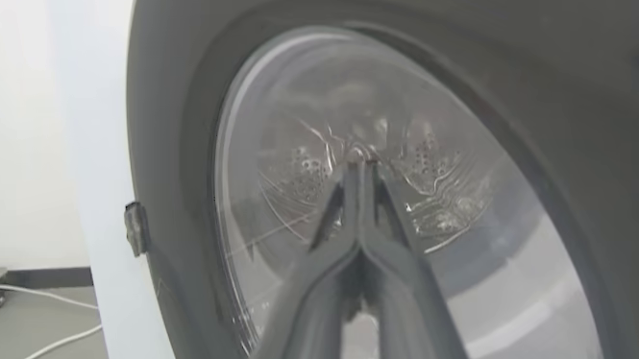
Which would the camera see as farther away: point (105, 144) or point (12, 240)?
point (12, 240)

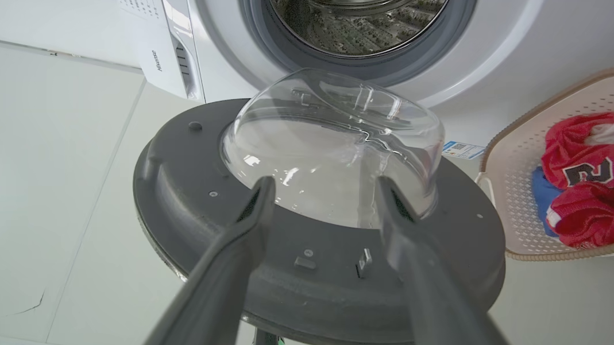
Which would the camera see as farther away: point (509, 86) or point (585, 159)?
point (509, 86)

